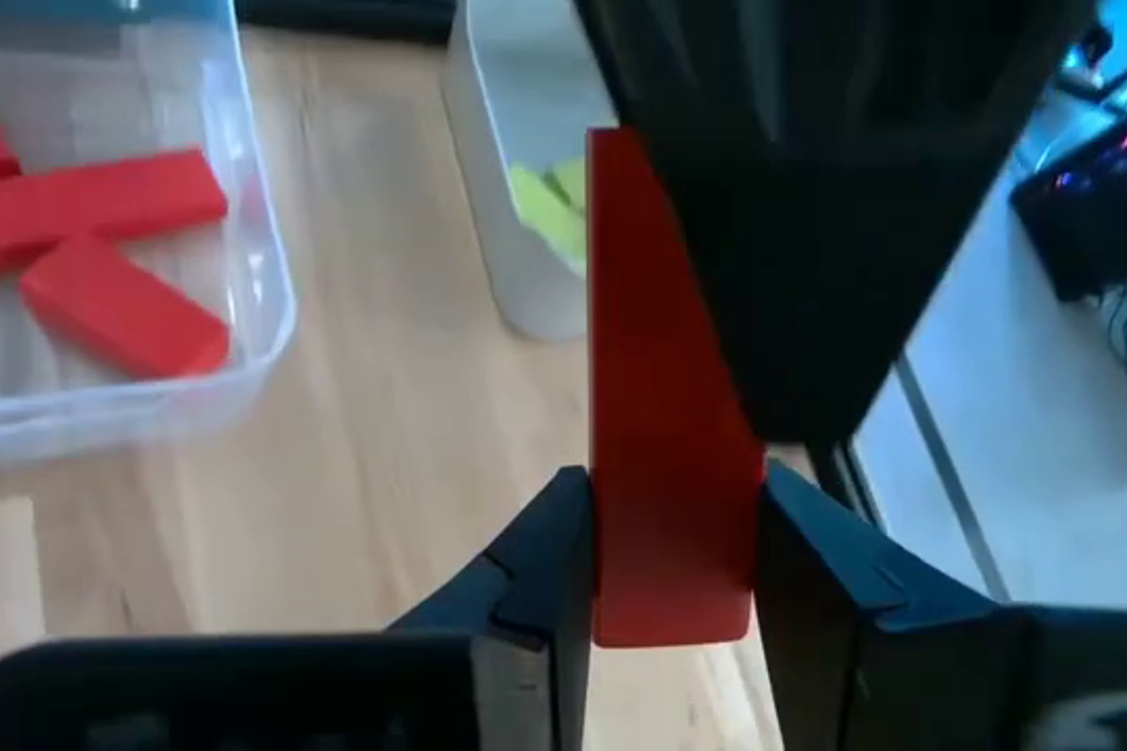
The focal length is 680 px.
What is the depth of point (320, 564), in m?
0.27
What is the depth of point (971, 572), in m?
1.65
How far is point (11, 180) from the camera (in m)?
0.25
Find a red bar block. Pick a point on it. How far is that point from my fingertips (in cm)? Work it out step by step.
Where the fingertips would meet: pixel (665, 493), depth ≈ 10.9 cm
Red bar block: pixel (97, 299), depth ≈ 24.0 cm
Forward = object depth − fingertip depth = 24.0 − 10.9 = 13.1 cm
Right of the fingertips ≈ -19.0 cm
Down from the fingertips ≈ -4.7 cm
Distance = √(forward² + right² + down²) = √(13.1² + (-19.0)² + (-4.7)²) = 23.6 cm
